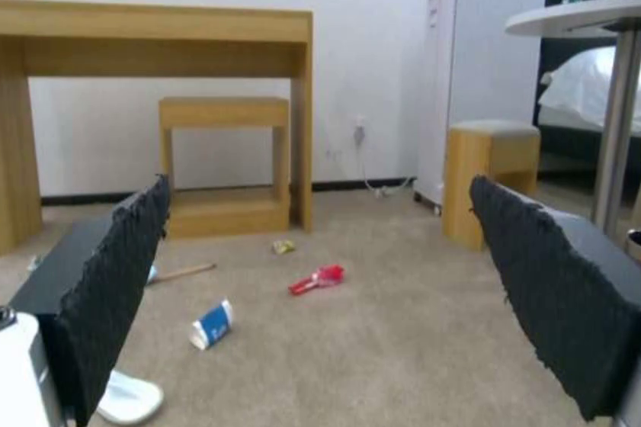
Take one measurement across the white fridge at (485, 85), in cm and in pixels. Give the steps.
Physical span ≈ 61.5 cm
Endpoints: (421, 78), (534, 91)
Span in the image = √((534 - 421)² + (91 - 78)²) = 114 px
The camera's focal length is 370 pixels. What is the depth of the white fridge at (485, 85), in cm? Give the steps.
Depth = focal length × physical span / span in the image = 370 × 61.5 / 114 = 199.6 cm
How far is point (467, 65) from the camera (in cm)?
192.0
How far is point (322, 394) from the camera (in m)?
0.883
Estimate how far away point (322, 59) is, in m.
2.359
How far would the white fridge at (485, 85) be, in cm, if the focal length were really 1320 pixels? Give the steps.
Depth = focal length × physical span / span in the image = 1320 × 61.5 / 114 = 712.1 cm
